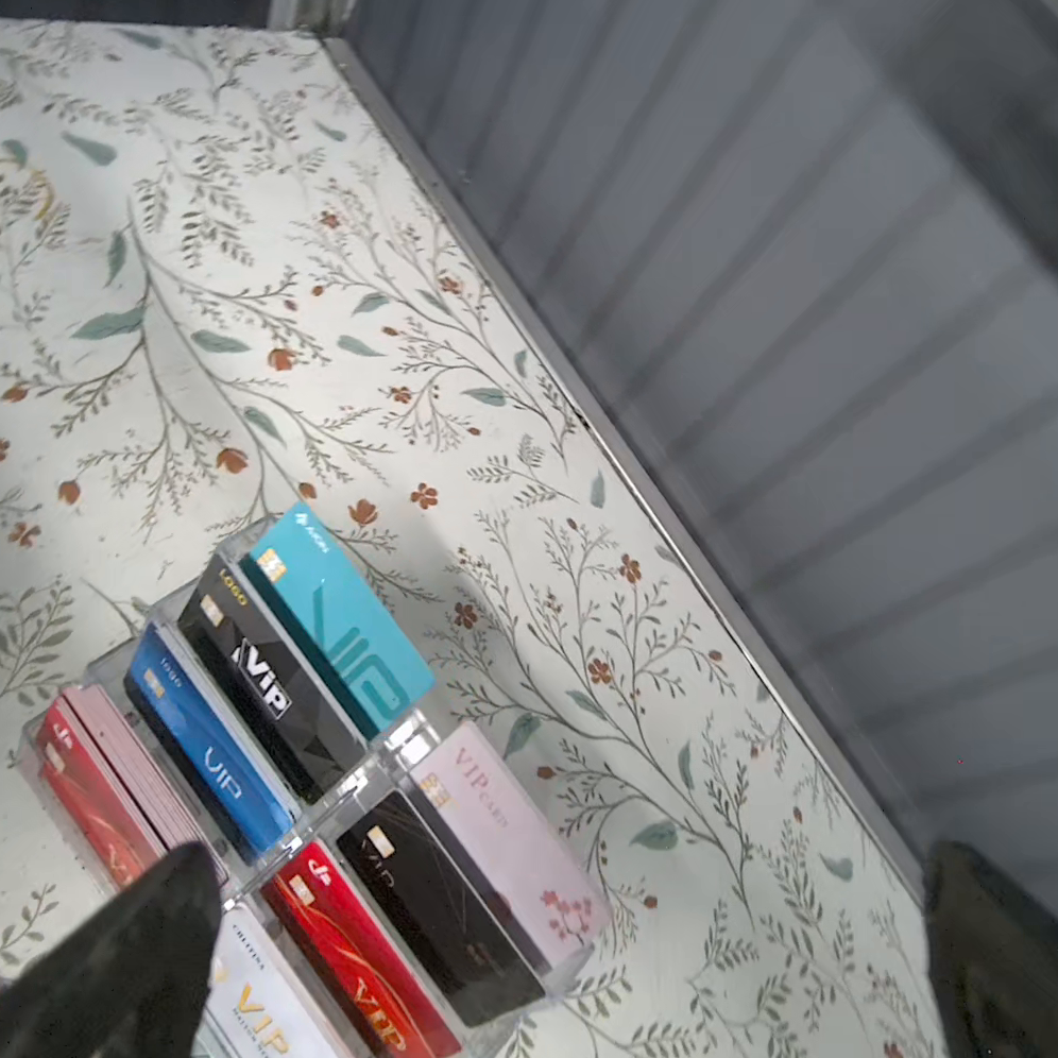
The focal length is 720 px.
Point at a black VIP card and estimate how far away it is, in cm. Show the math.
Pixel: (398, 860)
Endpoints: (366, 814), (507, 1010)
Size in the image = √((507 - 366)² + (1010 - 814)²) = 241 px
True size ≈ 8.5 cm
Distance from the camera = focal length · true size / size in the image = 720 · 8.5 / 241 = 25.4 cm
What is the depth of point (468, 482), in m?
0.46
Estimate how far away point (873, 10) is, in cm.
36.3
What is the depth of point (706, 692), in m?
0.47
